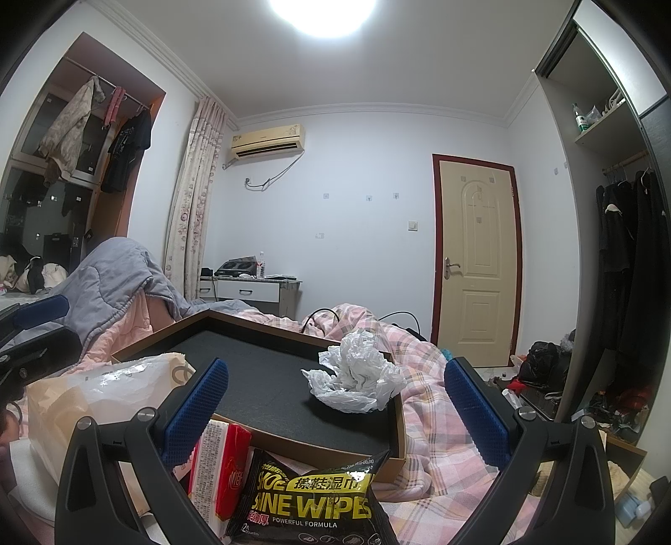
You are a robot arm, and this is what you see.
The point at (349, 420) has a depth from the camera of 256 millimetres.
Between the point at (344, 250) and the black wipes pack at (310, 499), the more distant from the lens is the point at (344, 250).
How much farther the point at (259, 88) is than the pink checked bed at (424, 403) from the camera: 1588 millimetres.
